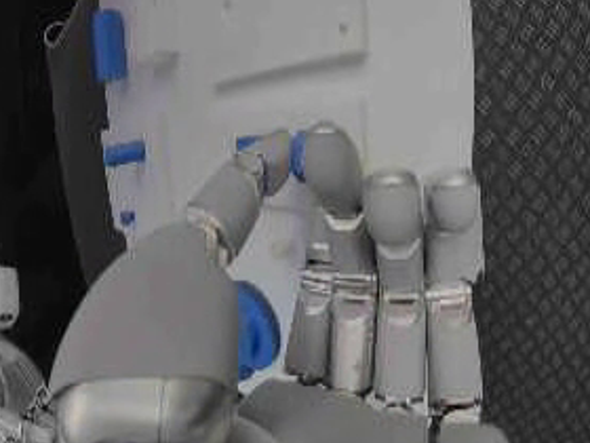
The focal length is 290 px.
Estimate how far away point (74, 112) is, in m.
0.426
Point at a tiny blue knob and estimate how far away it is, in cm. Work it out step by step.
Pixel: (108, 26)
Edge pixels: (110, 11), (110, 81)
Apparent size = 81 - 11 = 70 px
Actual size ≈ 6.0 cm
Distance = focal length * actual size / apparent size = 290 * 6.0 / 70 = 24.9 cm
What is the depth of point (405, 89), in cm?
12.0
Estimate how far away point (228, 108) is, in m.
0.188
